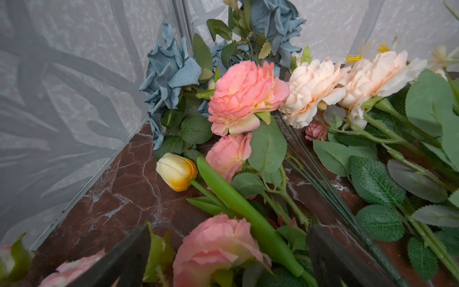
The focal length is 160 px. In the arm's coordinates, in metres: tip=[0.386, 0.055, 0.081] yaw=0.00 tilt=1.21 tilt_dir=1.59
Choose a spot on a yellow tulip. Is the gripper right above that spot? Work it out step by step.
Yellow tulip: pixel (176, 168)
Going straight down, the gripper lands at: (229, 238)
Error right in the picture ~ -0.054 m
Error up in the picture ~ 0.063 m
Picture right, in the arm's axes = (cos(yaw), sin(yaw)) = (cos(0.00), sin(0.00)) = (1.000, 0.000)
Picture up, in the arm's axes = (-sin(yaw), cos(yaw)) = (0.000, 1.000)
Move = error right * picture right + error up * picture up = -0.054 * (1.000, 0.000) + 0.063 * (0.000, 1.000) = (-0.054, 0.063) m
Goal = tip + move = (0.386, 0.055) + (-0.054, 0.063) = (0.332, 0.118) m
Length of the move = sqrt((-0.054)**2 + 0.063**2) = 0.083 m
Lined up (within 0.02 m)? 0.083 >= 0.02, so no
